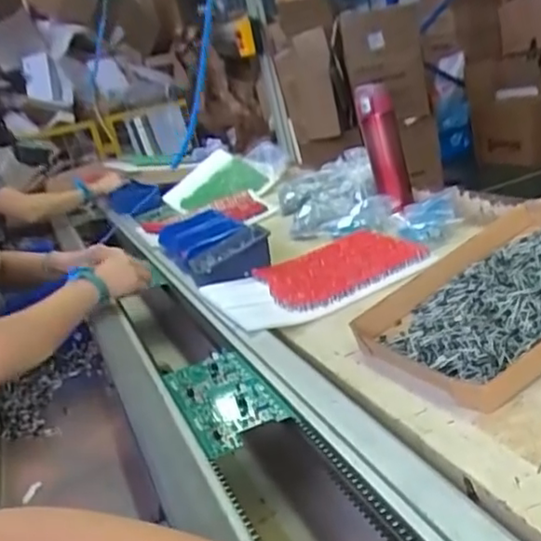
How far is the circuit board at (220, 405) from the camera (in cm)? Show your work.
Endpoints: (190, 364), (238, 448)
Real size ~ 10.7 cm
Size in the image = sqrt((238 - 190)**2 + (448 - 364)**2) = 97 px
Focal length ~ 630 px
Distance from the camera = focal length * real size / size in the image = 630 * 10.7 / 97 = 69.5 cm
